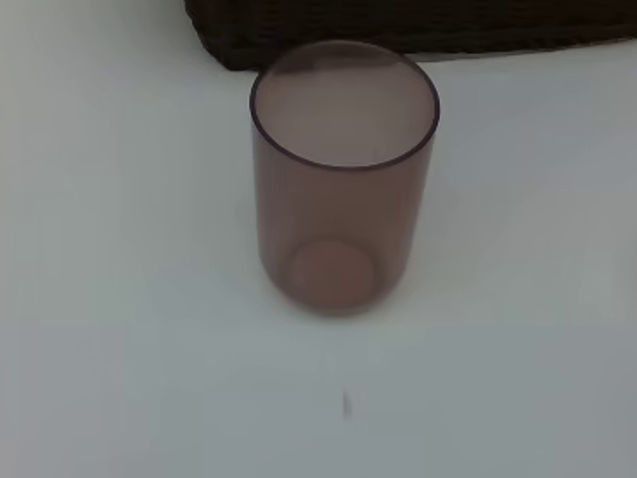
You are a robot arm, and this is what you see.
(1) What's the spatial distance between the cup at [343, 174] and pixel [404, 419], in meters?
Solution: 0.107 m
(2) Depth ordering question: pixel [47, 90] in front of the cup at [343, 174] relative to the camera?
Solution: No
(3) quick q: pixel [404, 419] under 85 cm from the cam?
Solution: Yes
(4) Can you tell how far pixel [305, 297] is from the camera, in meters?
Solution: 0.423 m
